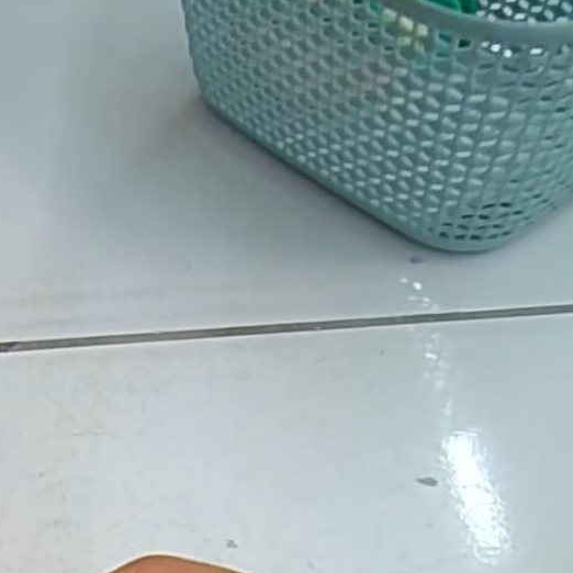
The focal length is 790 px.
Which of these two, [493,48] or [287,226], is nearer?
[493,48]

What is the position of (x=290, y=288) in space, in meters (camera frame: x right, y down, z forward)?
(0.001, 0.001, 0.253)

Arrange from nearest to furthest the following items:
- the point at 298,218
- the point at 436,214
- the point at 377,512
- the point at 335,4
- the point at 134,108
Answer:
the point at 377,512, the point at 335,4, the point at 436,214, the point at 298,218, the point at 134,108

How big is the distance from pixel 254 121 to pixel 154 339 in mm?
93

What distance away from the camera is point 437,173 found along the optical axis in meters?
0.238

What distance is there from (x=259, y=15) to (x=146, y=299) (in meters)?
0.095

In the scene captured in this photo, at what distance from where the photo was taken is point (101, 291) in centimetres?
25.0

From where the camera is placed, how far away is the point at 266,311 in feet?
0.813

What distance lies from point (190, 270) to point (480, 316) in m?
0.092

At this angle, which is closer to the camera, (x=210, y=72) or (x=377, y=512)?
(x=377, y=512)

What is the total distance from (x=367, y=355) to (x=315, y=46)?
92mm

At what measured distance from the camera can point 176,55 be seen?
346 mm

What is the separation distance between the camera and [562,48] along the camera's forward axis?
20.3cm

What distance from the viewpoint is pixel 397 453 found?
0.697 ft

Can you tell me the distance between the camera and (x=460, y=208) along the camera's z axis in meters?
0.245

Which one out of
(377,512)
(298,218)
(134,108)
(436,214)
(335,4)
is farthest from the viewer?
(134,108)

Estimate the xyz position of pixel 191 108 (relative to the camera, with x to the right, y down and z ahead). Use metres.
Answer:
(-0.040, -0.072, 0.326)

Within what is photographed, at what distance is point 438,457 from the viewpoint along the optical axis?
0.211 m

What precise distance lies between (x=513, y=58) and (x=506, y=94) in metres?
0.010

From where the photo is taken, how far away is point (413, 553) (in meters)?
0.192

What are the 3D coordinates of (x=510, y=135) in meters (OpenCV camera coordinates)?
(0.058, -0.039, 0.223)

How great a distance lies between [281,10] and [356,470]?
0.137 meters

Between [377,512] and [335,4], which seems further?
[335,4]
